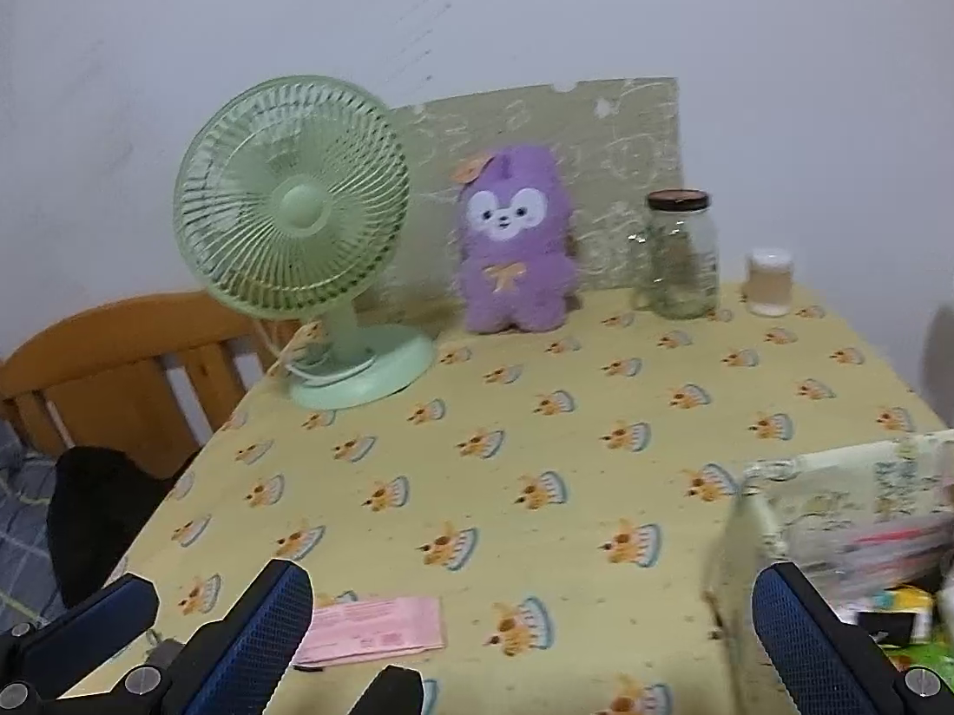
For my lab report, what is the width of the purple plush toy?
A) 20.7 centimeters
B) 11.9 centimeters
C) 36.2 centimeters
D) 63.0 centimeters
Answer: B) 11.9 centimeters
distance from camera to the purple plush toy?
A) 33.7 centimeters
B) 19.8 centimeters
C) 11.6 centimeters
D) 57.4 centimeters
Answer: D) 57.4 centimeters
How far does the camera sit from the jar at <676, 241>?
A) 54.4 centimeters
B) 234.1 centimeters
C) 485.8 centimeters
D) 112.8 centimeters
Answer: A) 54.4 centimeters
